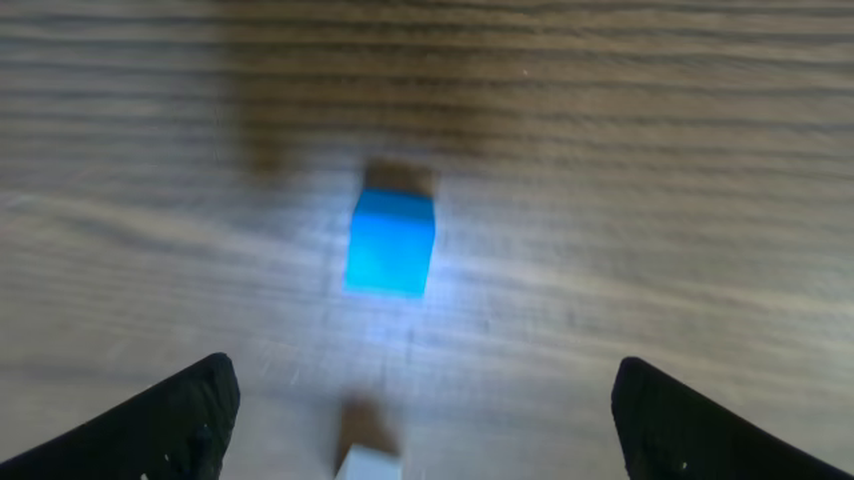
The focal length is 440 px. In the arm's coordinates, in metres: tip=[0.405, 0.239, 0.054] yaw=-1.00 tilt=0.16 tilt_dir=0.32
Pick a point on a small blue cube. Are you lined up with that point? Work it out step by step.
Small blue cube: at (391, 240)
Spot straight below the gripper: (422, 289)
Gap right in the picture ≈ -0.010 m
Gap up in the picture ≈ 0.016 m
Picture right, in the arm's axes = (cos(yaw), sin(yaw)) = (cos(-1.00), sin(-1.00)) = (0.540, -0.841)
Picture up, in the arm's axes = (-sin(yaw), cos(yaw)) = (0.841, 0.540)
Move = gap right · picture right + gap up · picture up = -0.010 · (0.540, -0.841) + 0.016 · (0.841, 0.540) = (0.008, 0.017) m
Goal = tip + move = (0.405, 0.239) + (0.008, 0.017) = (0.413, 0.256) m
Distance to move = √(0.008² + 0.017²) = 0.019 m
Lined up (within 0.02 m)? 0.019 < 0.02, so yes
